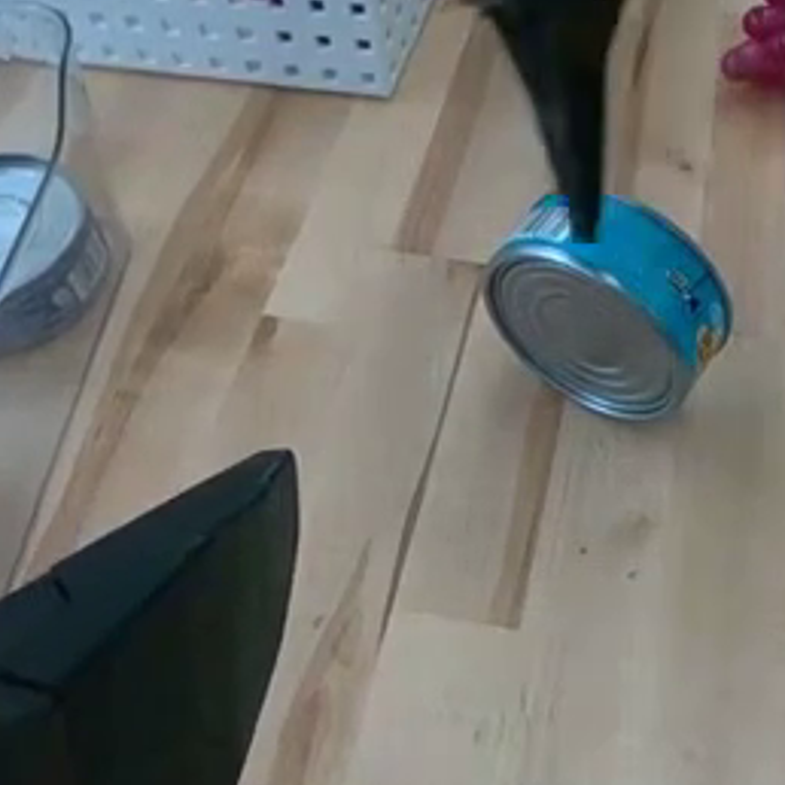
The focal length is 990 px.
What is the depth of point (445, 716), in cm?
30.9
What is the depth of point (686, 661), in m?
0.32
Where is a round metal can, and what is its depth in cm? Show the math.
Pixel: (610, 305)
Edge pixels: (516, 232), (699, 369)
Size in pixels = sqrt((699 - 516)**2 + (369 - 232)**2) = 229 px
Actual size ~ 7.5 cm
Distance from the camera = focal length * actual size / size in pixels = 990 * 7.5 / 229 = 32.4 cm
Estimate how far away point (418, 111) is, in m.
0.49
